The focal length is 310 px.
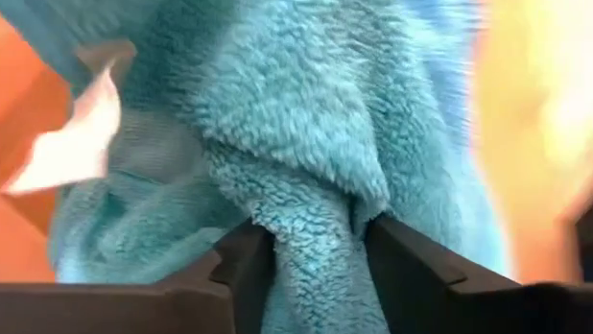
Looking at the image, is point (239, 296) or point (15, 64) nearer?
point (239, 296)

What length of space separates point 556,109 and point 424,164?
0.576 feet

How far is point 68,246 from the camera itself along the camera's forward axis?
0.104m

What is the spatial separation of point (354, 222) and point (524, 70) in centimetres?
17.2

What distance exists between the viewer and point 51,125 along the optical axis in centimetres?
10.8

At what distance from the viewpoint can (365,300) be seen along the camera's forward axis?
9.1 cm

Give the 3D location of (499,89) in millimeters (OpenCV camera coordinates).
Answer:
(124, -47, 190)

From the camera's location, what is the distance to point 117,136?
0.106 meters

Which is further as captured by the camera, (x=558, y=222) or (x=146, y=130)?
(x=558, y=222)

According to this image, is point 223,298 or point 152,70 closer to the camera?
point 223,298

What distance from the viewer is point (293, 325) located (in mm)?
89

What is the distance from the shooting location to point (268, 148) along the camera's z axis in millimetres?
87

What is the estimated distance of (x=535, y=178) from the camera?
22.6cm

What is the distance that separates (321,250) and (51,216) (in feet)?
0.336

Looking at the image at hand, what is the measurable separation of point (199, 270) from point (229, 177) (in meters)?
0.032

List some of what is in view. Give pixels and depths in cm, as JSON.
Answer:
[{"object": "turquoise towel", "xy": [312, 274], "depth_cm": 8.6}, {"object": "orange tray", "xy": [13, 120], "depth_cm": 10.4}, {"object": "white label", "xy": [77, 139], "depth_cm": 10.7}]

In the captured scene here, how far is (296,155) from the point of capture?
0.086 m

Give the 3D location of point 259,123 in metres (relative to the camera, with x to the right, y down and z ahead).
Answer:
(-0.010, -0.012, 0.087)
